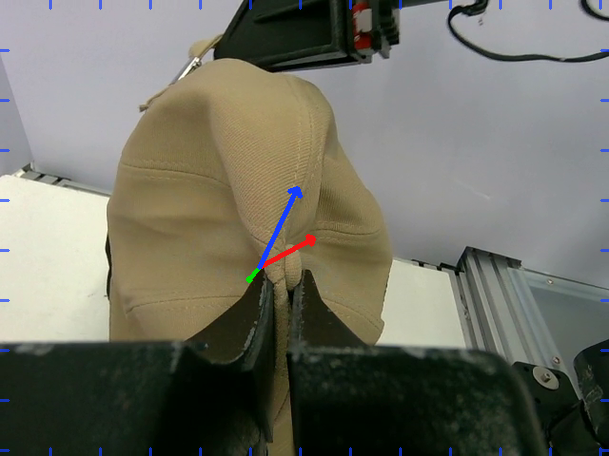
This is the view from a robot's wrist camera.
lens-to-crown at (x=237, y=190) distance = 14 cm.
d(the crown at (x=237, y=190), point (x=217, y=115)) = 3 cm.
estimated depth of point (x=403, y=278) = 54 cm.
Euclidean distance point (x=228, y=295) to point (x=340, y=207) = 6 cm.
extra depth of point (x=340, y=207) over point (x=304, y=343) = 9 cm.
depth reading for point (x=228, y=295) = 15 cm.
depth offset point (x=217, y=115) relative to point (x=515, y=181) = -39 cm.
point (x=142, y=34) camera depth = 48 cm.
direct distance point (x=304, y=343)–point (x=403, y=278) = 49 cm.
